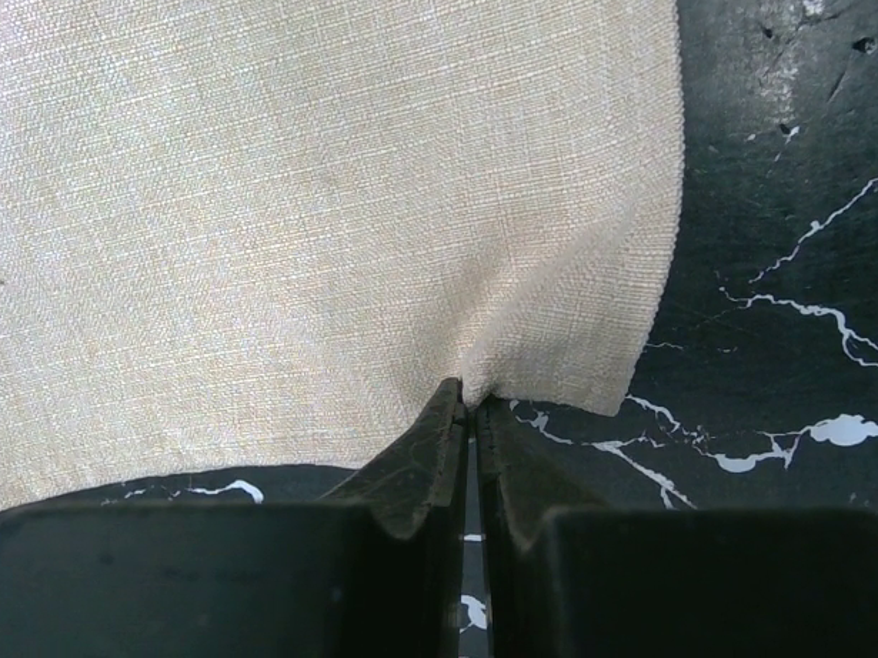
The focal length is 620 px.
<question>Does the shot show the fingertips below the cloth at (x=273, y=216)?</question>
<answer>yes</answer>
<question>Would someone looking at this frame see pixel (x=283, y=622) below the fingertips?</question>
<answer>yes</answer>
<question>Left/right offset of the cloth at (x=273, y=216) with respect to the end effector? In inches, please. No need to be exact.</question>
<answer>left 2in</answer>
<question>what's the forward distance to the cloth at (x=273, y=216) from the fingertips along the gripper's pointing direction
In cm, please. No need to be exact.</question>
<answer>approx. 4cm</answer>
